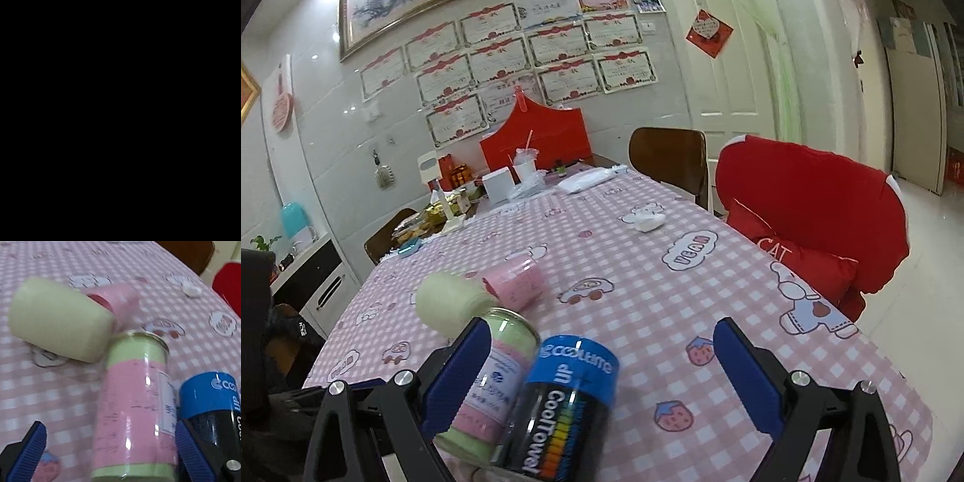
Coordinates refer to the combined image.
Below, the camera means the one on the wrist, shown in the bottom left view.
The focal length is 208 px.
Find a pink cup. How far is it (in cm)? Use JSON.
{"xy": [116, 299], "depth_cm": 24.3}
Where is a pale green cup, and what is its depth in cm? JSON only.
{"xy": [59, 322], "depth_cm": 19.8}
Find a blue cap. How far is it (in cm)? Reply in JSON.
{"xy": [208, 394], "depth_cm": 16.9}
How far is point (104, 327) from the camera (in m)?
0.206
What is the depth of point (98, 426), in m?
0.156
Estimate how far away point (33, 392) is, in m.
0.211
